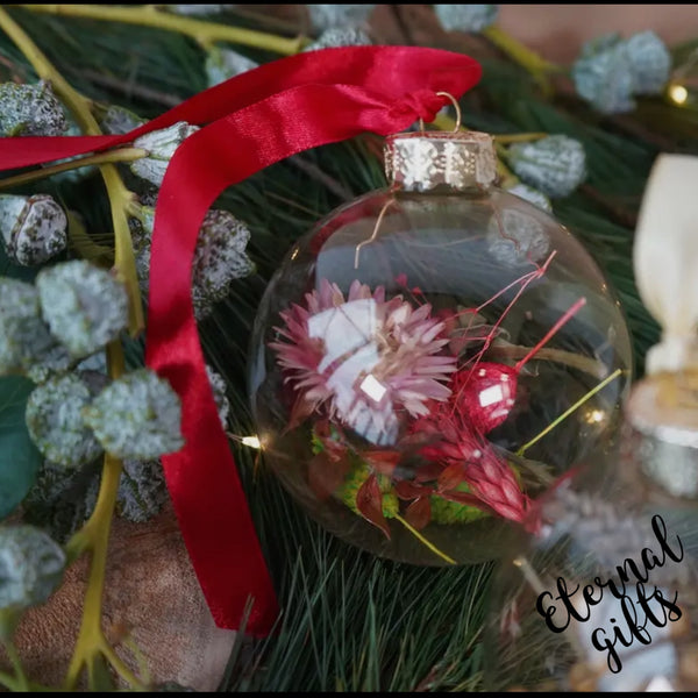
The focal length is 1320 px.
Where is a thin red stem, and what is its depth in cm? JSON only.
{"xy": [552, 332], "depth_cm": 28.5}
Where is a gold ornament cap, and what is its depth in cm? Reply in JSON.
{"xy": [440, 161], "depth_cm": 28.5}
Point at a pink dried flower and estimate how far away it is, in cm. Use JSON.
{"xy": [363, 358], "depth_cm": 27.5}
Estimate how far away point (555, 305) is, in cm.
28.6
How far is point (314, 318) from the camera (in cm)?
28.2
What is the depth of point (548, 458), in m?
0.288
